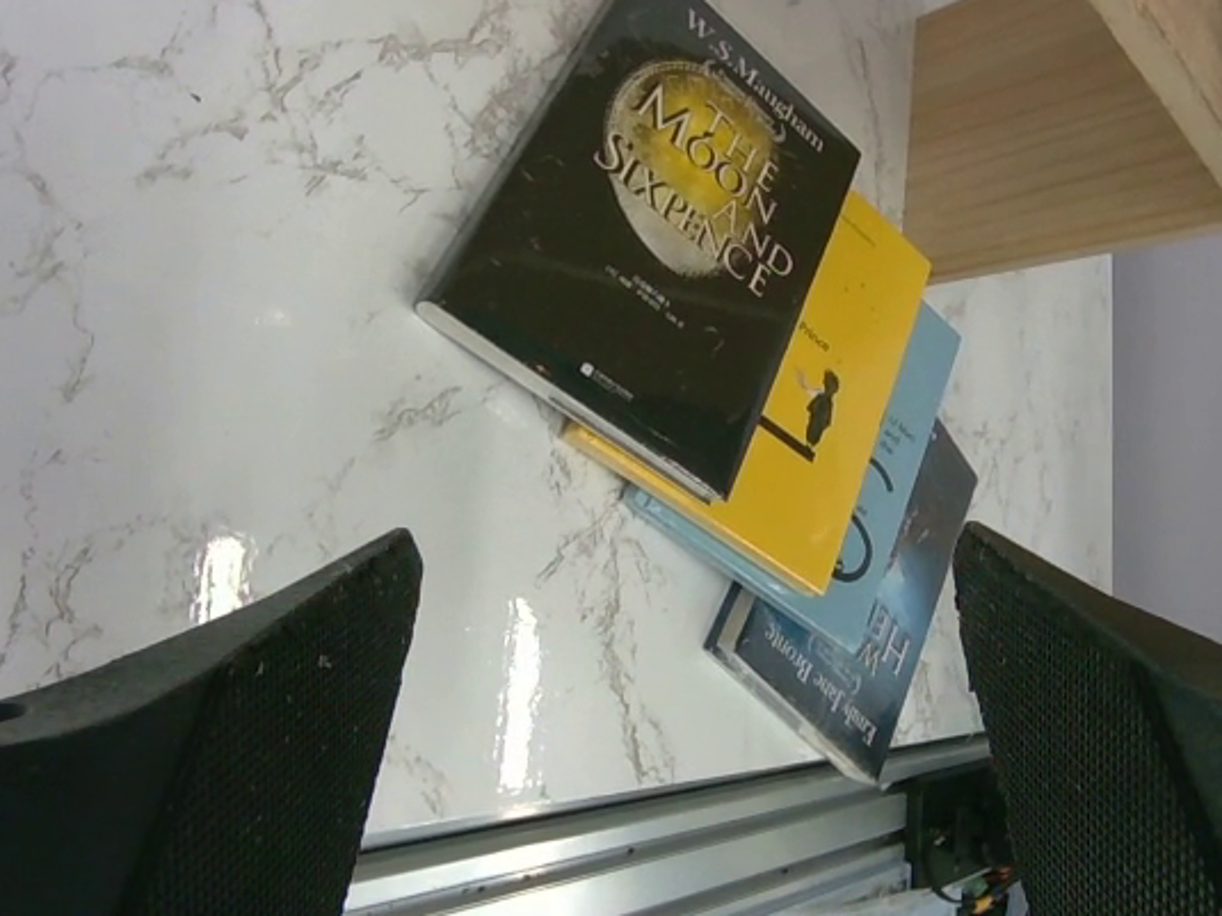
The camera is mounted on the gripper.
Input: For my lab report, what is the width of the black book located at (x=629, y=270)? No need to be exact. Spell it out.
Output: fifteen centimetres
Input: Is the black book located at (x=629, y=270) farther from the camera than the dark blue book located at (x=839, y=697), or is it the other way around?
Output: the dark blue book
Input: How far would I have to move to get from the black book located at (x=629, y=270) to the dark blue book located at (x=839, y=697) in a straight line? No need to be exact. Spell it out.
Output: twenty-six centimetres
